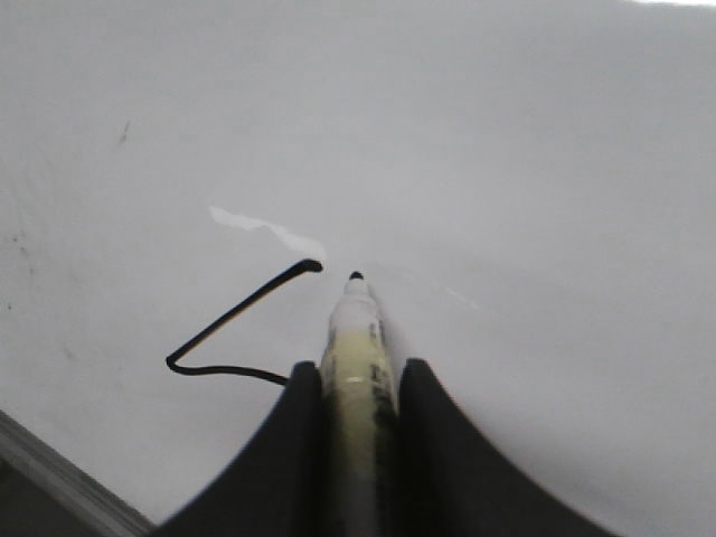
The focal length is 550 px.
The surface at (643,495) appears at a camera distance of 152 millimeters.
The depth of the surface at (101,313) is 238 millimeters.
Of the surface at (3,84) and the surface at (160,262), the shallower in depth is the surface at (160,262).
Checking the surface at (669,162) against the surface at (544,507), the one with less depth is the surface at (544,507).
